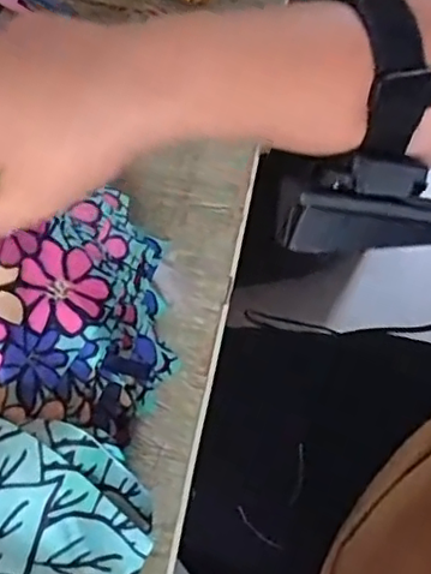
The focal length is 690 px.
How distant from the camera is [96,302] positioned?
0.947 ft

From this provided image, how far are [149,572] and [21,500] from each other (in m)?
0.09

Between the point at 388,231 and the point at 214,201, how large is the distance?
0.406 ft

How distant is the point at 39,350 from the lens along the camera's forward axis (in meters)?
0.27

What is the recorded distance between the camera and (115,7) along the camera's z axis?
0.48m

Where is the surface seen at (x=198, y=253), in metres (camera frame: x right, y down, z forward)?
(-0.010, -0.018, 0.382)

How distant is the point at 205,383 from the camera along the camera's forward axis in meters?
0.35

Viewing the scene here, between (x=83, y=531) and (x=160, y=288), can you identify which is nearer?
(x=83, y=531)

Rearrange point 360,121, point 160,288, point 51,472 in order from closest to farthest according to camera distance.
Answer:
point 51,472
point 360,121
point 160,288

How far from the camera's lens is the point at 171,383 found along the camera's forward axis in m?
0.34

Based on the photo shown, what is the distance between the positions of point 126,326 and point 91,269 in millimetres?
31

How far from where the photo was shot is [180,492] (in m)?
0.32

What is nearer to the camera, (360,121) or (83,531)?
(83,531)

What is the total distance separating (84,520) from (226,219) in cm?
20.0

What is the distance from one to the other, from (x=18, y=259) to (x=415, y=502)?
0.716ft

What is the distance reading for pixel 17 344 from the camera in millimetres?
268

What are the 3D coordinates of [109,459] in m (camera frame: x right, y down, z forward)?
(-0.040, 0.065, 0.260)

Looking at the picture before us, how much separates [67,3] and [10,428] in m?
0.34

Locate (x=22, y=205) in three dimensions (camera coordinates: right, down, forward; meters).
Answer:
(-0.076, -0.032, 0.261)

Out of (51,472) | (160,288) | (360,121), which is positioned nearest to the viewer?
(51,472)

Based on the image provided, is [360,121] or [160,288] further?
[160,288]

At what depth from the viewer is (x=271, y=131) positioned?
10.91 inches

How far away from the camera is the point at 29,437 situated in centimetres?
24.2
